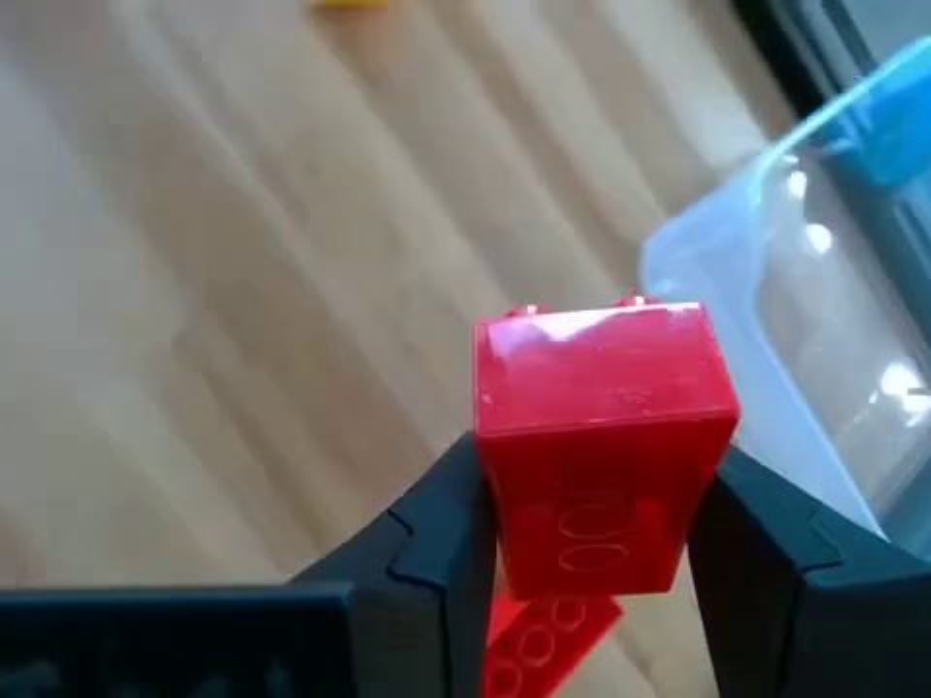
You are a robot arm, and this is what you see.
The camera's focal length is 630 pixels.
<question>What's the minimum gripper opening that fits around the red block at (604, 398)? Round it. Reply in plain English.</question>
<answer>It's about 3 cm across.</answer>
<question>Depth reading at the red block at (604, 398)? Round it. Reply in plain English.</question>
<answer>About 8 cm.</answer>
